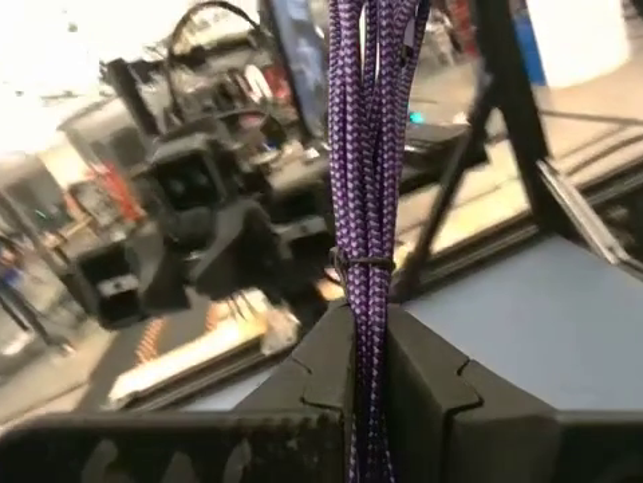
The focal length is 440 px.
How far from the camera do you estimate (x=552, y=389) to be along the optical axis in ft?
1.339

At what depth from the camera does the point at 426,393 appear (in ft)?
0.210

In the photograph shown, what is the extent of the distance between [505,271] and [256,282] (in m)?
0.427

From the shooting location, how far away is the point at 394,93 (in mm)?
100

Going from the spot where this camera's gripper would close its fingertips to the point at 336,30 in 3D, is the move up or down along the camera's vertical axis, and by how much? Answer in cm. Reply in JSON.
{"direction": "up", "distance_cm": 6.9}

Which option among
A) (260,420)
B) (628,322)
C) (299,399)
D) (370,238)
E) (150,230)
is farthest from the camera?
(628,322)

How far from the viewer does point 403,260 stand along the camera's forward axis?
2.063 feet

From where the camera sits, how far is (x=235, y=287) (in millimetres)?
296

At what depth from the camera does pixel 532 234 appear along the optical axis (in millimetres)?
618

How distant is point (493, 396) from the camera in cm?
6.1

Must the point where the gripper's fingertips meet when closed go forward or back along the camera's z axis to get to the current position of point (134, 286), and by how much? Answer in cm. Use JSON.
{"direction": "forward", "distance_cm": 20.2}

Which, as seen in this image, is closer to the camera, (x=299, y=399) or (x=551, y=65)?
(x=299, y=399)

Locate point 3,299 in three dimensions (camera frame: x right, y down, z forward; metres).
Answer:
(-2.634, 0.483, 3.588)

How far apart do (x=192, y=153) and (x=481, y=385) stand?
0.269m

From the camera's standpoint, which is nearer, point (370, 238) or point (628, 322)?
point (370, 238)

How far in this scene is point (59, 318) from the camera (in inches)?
151.13

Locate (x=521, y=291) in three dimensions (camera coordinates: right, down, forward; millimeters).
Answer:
(257, 65, 550)

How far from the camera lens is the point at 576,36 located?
132.12 inches

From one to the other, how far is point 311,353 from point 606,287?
0.529m

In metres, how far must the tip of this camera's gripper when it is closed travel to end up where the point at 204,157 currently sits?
0.222

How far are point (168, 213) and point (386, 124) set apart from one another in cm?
24.4

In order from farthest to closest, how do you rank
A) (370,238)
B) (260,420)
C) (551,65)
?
1. (551,65)
2. (370,238)
3. (260,420)

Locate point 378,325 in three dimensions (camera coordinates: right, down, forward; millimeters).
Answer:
(12, 18, 90)

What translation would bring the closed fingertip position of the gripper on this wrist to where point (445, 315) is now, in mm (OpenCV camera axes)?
(155, 80, 470)

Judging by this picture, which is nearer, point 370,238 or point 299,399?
point 299,399

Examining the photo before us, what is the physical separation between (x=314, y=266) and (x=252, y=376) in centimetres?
40.6

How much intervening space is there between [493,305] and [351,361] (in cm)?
52.6
